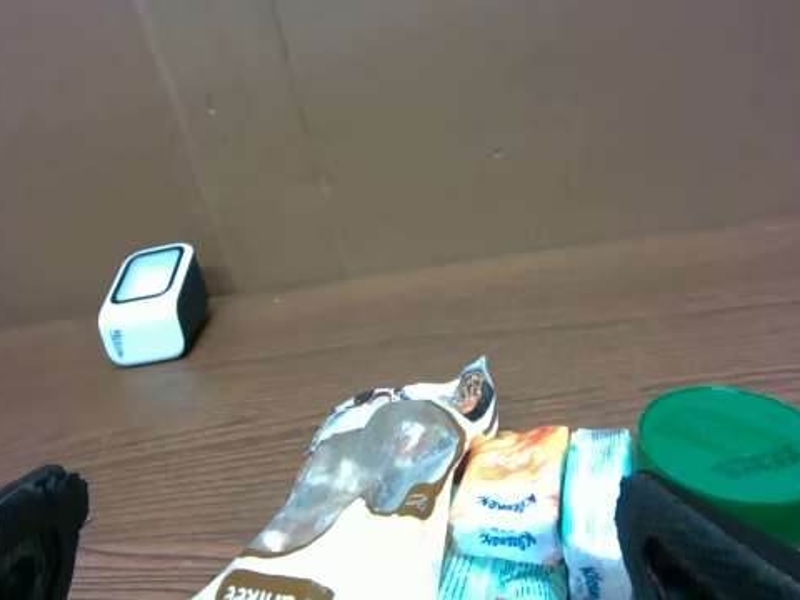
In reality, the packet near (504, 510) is 47 mm wide.
